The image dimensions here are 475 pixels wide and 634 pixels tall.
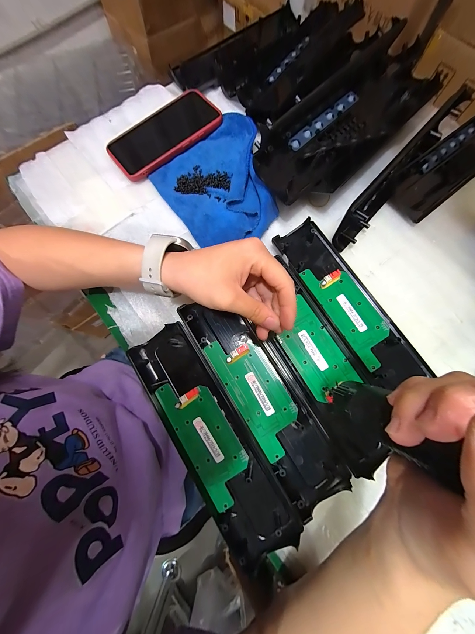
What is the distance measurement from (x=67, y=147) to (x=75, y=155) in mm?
18

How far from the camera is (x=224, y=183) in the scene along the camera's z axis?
0.319 meters

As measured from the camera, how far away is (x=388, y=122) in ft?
0.936

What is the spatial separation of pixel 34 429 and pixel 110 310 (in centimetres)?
13.9

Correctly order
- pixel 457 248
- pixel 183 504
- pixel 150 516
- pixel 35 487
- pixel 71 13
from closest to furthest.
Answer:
pixel 35 487 → pixel 150 516 → pixel 457 248 → pixel 183 504 → pixel 71 13

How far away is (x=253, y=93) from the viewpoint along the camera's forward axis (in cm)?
31.5

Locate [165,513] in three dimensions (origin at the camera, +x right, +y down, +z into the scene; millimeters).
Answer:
(-103, 279, 322)

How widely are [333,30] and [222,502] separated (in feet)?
2.119

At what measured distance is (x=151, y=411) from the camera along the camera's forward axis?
0.350m

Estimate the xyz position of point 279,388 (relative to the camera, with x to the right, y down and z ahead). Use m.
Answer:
(0.047, 0.079, 0.251)

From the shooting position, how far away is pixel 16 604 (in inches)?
5.22

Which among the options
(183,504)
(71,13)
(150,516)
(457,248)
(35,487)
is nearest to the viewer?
(35,487)

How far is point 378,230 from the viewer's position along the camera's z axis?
30.3 cm

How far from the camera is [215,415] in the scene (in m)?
0.244

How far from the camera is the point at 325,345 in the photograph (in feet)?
0.856

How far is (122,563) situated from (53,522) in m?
0.071

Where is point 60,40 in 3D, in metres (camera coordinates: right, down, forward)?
(-0.817, -1.274, 1.046)

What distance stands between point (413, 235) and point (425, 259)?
0.120 feet

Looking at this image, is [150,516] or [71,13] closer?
[150,516]

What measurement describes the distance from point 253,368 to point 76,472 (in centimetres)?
19.3

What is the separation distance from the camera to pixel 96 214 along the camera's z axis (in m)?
0.313

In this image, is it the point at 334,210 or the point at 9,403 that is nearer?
the point at 9,403

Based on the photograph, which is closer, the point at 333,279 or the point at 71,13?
the point at 333,279
